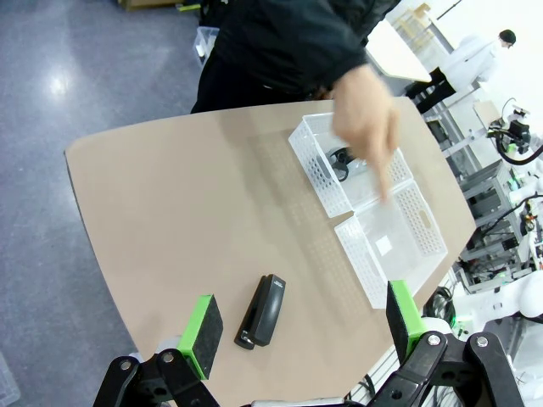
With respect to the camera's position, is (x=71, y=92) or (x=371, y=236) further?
(x=71, y=92)

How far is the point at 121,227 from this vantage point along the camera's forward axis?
40.9cm

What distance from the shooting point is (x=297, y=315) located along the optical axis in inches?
19.95

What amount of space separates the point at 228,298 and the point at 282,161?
11.57 inches

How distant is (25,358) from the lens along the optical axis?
82.3 cm

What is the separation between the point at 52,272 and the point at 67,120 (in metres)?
0.742

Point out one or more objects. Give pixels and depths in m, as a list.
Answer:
- stapler (264, 309): 0.426 m

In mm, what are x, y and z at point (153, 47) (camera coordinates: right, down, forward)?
(-750, -1013, 1665)

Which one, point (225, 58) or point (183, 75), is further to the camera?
point (183, 75)

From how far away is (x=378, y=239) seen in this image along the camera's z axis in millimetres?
684

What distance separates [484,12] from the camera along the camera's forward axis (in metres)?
2.327

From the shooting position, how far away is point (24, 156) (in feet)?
3.542

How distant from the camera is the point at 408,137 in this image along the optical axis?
962 millimetres

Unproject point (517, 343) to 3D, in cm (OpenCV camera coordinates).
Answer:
(287.3, 159.1, 251.8)

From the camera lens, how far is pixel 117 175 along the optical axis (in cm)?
43.0

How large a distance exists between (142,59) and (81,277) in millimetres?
1290

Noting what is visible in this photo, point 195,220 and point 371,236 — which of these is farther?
point 371,236

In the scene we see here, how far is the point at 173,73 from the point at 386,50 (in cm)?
121.2
